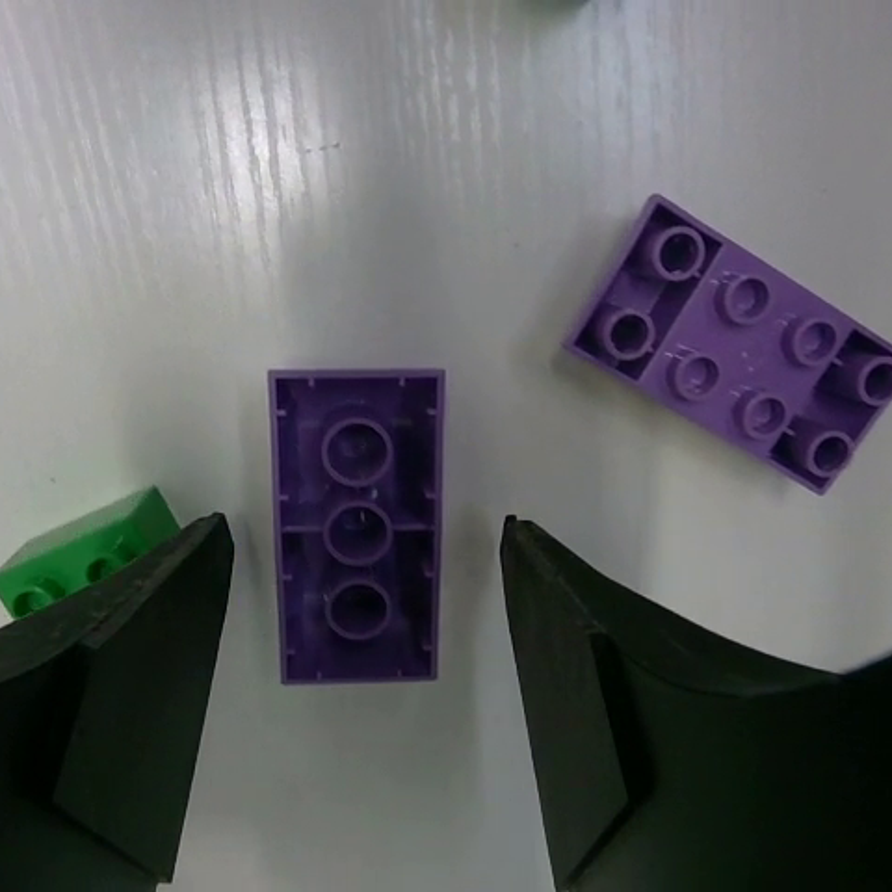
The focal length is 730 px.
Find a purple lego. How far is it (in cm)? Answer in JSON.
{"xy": [694, 320], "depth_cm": 13.4}
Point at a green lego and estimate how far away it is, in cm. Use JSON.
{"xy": [75, 556], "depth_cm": 13.9}
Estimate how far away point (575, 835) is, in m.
0.097
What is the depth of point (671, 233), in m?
0.126
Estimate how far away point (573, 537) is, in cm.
16.4
